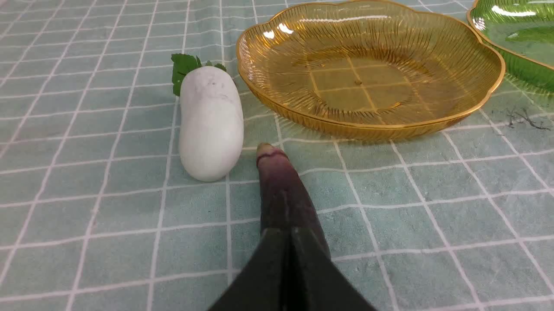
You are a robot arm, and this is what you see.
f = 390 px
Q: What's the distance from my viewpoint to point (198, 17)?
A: 53.2cm
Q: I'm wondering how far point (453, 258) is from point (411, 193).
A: 5.7cm
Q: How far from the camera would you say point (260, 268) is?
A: 9.0cm
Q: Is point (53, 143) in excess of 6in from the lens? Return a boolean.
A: true
